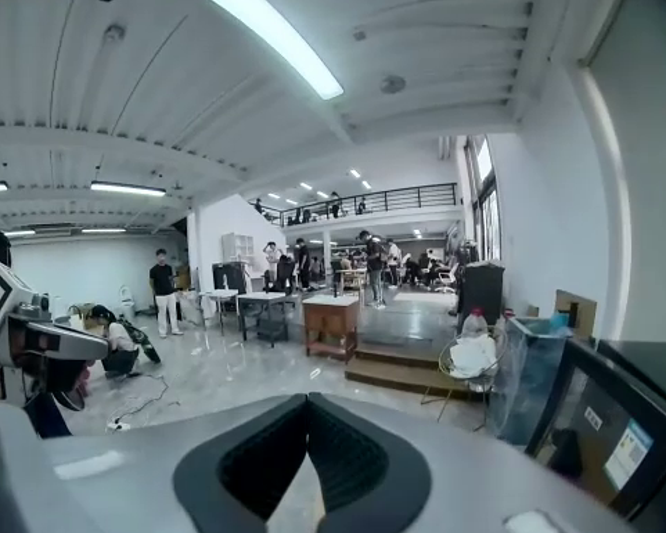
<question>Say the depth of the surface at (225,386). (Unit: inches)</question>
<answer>approximately 70.1 in</answer>
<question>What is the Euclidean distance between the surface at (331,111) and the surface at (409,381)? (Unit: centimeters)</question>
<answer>approximately 284.5 cm</answer>
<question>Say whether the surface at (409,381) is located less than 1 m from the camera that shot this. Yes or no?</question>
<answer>no</answer>
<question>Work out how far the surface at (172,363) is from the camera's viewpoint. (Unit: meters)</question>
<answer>approximately 2.122 m</answer>
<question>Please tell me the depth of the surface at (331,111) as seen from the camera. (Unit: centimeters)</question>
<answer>approximately 199.0 cm</answer>
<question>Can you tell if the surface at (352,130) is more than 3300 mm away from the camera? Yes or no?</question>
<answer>no</answer>
